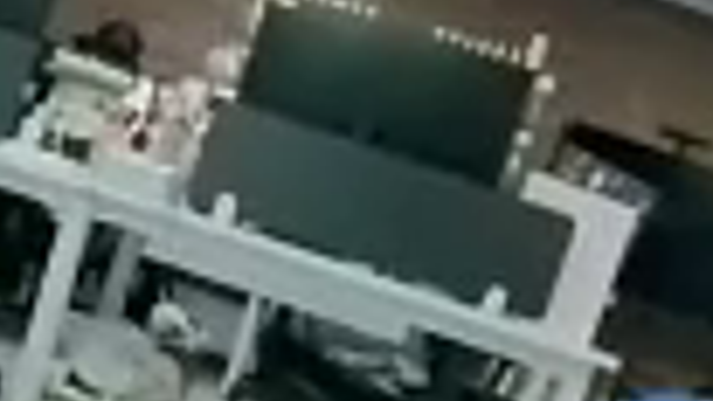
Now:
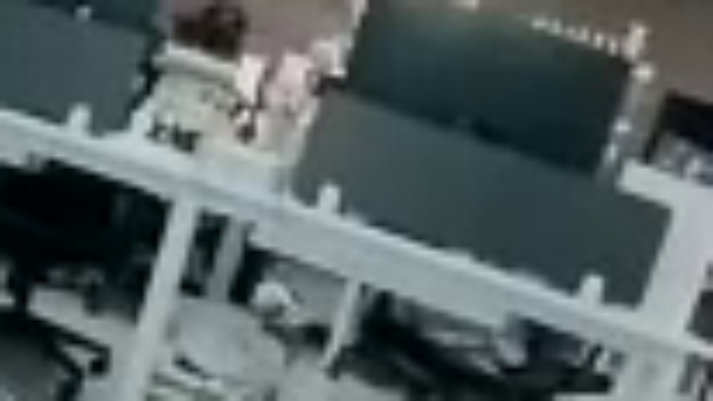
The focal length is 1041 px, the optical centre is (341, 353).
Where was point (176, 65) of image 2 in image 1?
[68, 73]
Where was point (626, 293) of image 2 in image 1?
[529, 305]
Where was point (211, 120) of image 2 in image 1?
[103, 130]
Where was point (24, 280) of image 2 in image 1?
out of view
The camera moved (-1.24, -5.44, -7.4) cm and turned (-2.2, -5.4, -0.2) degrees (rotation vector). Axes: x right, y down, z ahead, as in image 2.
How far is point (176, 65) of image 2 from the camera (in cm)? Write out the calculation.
Same point in image 1: (68, 73)
Lens distortion: too large to triangulate
Estimated depth ~ 242.1 cm
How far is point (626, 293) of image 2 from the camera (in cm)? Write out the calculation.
Same point in image 1: (529, 305)
Lens distortion: small
Without the rotation = (529, 305) rotated by (2.2, 5.4, 0.2) degrees = (633, 264)
Parallax in y = 264 - 293 = -29 px
Pixels from centre = 264 - 353 = -89 px
Depth = (focal length * move down - pixels from centre * move ahead) / parallax = (1041 * (-5.44) - (-89) * (-7.4)) / (-29) = (-5663.04 - 658.6) / (-29) = -6321.64 / (-29) = 218.0 cm
